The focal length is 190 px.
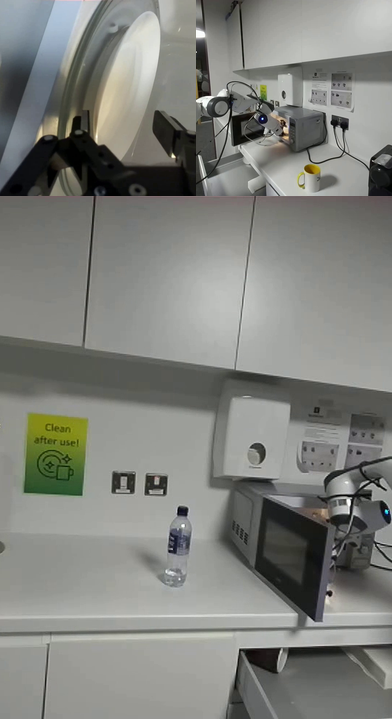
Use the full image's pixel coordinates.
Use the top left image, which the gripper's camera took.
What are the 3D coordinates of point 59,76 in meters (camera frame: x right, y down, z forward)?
(-0.030, -0.016, 0.143)

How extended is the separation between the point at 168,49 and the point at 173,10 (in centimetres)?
8.7

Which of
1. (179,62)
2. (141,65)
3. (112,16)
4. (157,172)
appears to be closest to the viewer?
(157,172)

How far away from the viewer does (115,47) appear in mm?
199

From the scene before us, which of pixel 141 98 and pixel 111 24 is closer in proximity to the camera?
pixel 111 24

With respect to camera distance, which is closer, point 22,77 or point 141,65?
point 22,77

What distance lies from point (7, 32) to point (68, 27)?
46 mm

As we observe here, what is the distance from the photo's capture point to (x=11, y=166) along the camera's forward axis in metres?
0.144

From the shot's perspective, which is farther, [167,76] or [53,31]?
[167,76]

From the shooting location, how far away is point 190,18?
0.299m

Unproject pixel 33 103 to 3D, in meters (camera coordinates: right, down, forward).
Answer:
(-0.051, 0.005, 0.145)

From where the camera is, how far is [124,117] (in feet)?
0.877

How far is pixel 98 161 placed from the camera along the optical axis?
0.090 m

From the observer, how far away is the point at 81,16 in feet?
0.470

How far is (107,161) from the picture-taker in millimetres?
90

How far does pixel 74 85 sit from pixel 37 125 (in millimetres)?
44

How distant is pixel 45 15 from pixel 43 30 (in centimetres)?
1.4

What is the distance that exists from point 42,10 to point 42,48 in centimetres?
3.8

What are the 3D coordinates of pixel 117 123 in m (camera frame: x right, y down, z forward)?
(0.026, 0.034, 0.252)

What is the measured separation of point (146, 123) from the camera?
1.252 feet

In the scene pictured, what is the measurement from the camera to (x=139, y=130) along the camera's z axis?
1.263ft

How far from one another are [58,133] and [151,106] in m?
0.268

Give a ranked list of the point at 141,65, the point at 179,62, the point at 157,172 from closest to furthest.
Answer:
the point at 157,172
the point at 141,65
the point at 179,62
